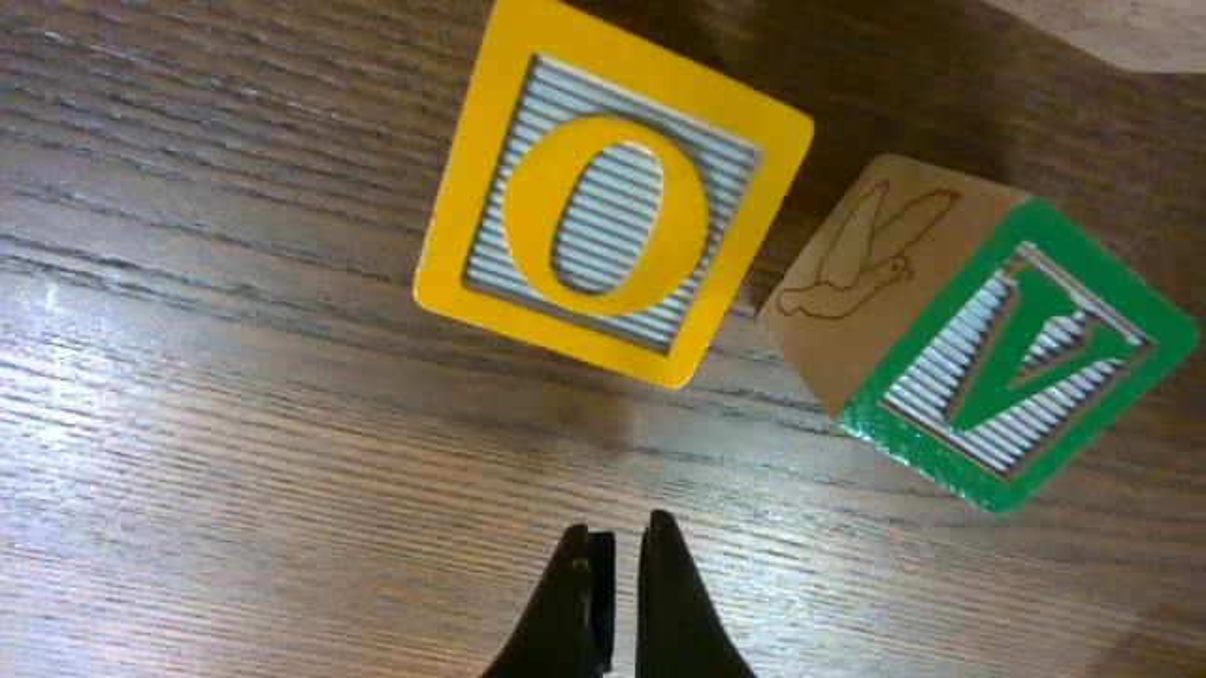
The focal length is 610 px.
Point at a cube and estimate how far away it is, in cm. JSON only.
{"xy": [973, 336], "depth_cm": 6.5}
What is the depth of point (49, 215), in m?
0.084
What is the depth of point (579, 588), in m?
0.073
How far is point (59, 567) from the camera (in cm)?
10.9
